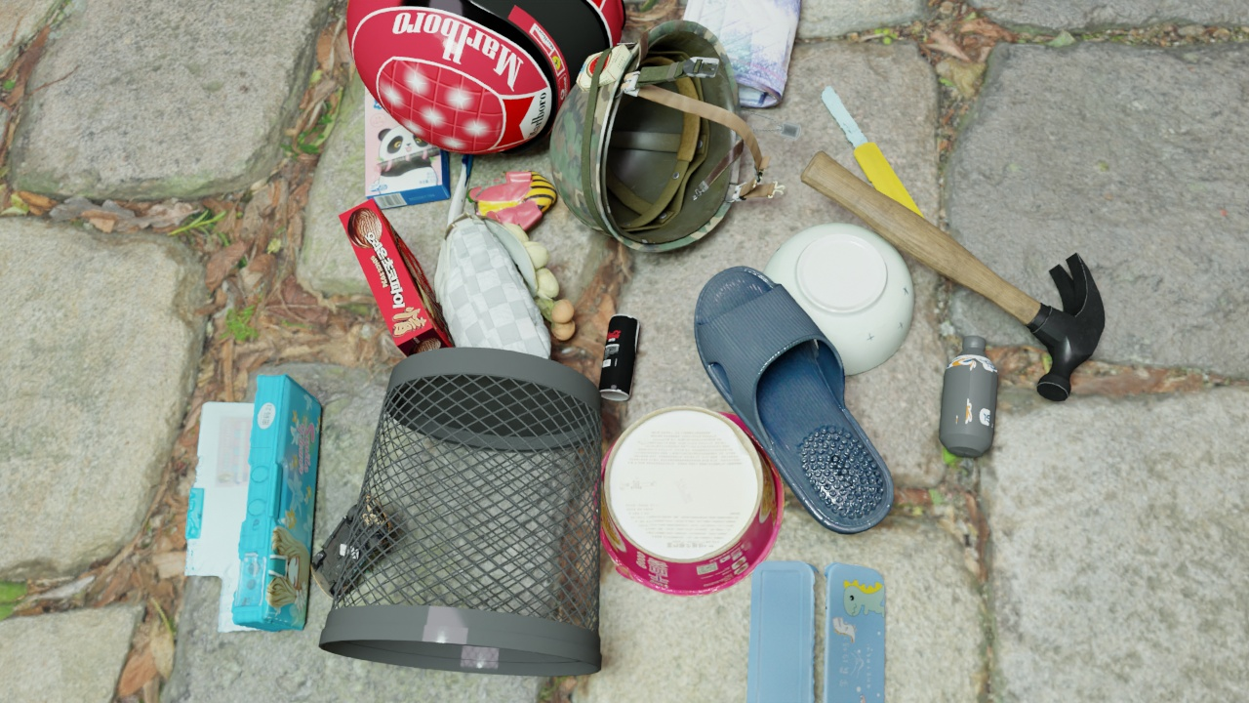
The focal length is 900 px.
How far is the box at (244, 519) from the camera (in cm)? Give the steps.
Opposite edges: (260, 375), (243, 631)
Actual span ≈ 23.9 cm
Span in the image = sqrt((260 - 243)^2 + (631 - 375)^2) = 257 px
Depth = focal length * actual span / span in the image = 900 * 23.9 / 257 = 83.7 cm
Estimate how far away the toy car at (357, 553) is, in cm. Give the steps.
Opposite edges: (392, 514), (324, 592)
Actual span ≈ 9.6 cm
Span in the image = sqrt((392 - 324)^2 + (592 - 514)^2) = 103 px
Depth = focal length * actual span / span in the image = 900 * 9.6 / 103 = 83.9 cm
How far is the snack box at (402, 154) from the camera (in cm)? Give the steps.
Opposite edges: (368, 91), (368, 198)
Actual span ≈ 12.0 cm
Span in the image = 198 - 91 = 107 px
Depth = focal length * actual span / span in the image = 900 * 12.0 / 107 = 100.9 cm
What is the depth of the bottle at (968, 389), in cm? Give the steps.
Opposite edges: (975, 335), (964, 457)
Actual span ≈ 11.1 cm
Span in the image = sqrt((975 - 964)^2 + (457 - 335)^2) = 122 px
Depth = focal length * actual span / span in the image = 900 * 11.1 / 122 = 81.9 cm
